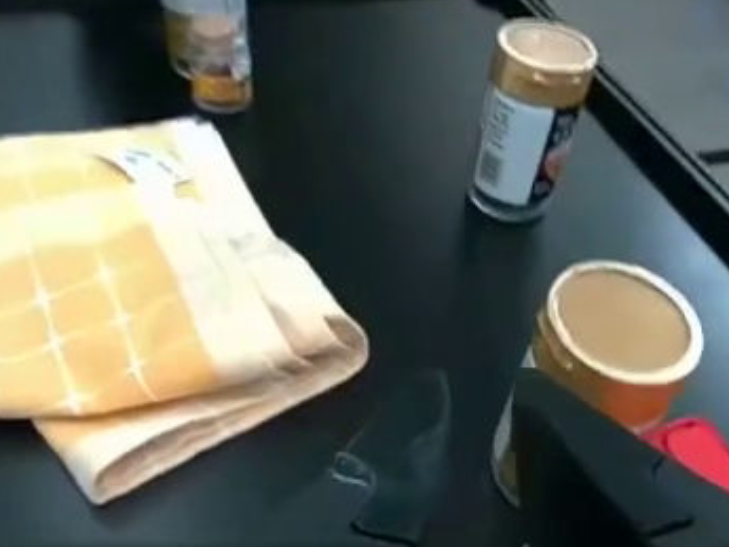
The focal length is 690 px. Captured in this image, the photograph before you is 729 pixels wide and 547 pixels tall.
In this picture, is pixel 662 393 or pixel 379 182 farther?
pixel 379 182

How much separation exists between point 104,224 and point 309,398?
0.501 ft

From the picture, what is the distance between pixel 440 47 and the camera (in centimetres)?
60.8

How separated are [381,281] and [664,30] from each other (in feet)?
8.668

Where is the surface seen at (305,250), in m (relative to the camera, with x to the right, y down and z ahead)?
(-0.034, -0.014, 0.415)

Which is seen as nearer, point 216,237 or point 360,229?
point 216,237

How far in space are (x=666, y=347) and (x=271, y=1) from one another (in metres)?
0.524

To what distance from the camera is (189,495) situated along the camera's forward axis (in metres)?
0.303

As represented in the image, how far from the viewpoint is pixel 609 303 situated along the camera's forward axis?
250 millimetres

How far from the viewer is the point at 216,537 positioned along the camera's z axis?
11.46 inches

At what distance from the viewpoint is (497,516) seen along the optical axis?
0.999 ft

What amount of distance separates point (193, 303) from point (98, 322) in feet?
0.148

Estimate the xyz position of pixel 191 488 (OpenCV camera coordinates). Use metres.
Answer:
(-0.074, 0.094, 0.306)

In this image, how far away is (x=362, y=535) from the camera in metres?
0.060

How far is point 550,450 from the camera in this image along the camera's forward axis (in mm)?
83

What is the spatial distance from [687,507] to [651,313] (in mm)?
199

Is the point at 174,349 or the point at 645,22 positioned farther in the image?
the point at 645,22

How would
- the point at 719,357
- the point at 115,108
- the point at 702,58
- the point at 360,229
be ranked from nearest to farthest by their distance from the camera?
the point at 719,357
the point at 360,229
the point at 115,108
the point at 702,58

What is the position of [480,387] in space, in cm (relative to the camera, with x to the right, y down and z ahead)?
(6.1, 5.9, 35.3)

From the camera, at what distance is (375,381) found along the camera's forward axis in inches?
13.87

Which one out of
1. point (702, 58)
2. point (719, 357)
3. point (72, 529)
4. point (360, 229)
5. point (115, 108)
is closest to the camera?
point (72, 529)

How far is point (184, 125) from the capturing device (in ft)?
1.586

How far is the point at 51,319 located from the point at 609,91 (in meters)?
0.434
